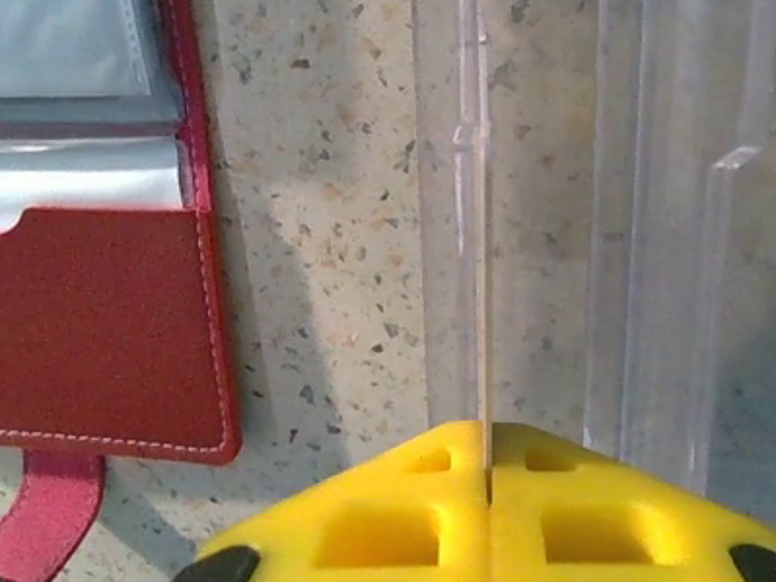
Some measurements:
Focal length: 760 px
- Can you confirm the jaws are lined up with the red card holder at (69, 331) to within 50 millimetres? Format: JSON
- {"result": false}
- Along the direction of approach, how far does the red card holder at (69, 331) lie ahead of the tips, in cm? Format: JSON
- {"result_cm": 6.4}
